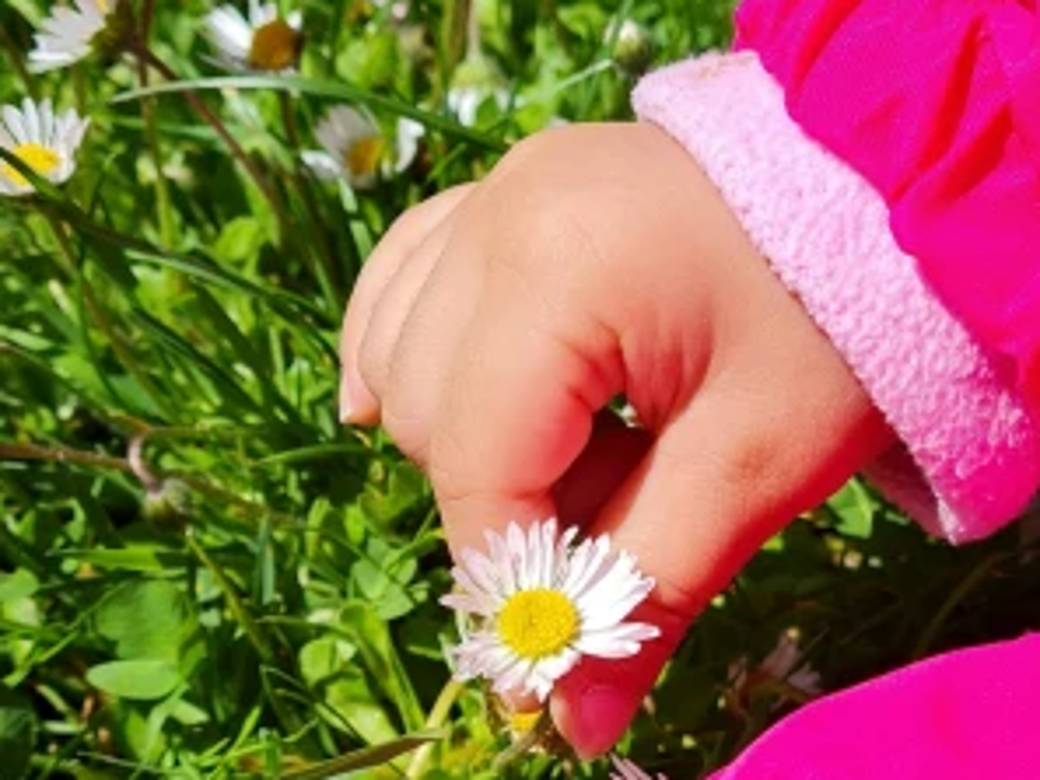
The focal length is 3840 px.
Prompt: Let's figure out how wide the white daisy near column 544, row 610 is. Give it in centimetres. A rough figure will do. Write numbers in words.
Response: Two centimetres.

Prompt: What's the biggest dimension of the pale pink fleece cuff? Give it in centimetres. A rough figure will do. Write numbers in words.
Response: Six centimetres.

